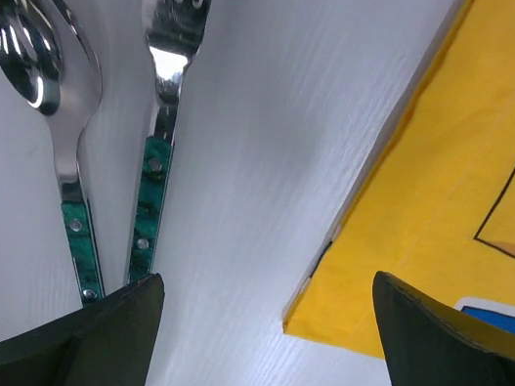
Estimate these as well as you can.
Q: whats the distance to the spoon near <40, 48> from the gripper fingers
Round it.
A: The straight-line distance between the gripper tips and the spoon near <40, 48> is 12 centimetres.
